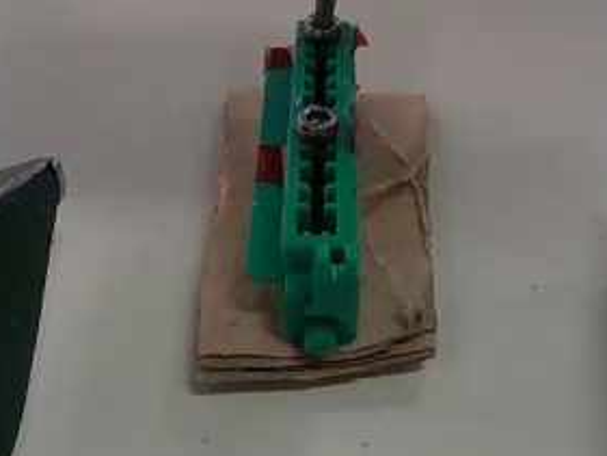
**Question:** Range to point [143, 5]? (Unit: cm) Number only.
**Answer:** 14.7

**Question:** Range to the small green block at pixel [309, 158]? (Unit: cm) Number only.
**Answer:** 10.0

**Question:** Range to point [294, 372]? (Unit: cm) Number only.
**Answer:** 9.8

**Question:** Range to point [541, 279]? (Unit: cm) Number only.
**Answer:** 10.9

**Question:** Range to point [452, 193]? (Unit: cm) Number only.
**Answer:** 11.9

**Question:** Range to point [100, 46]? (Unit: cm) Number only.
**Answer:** 14.0

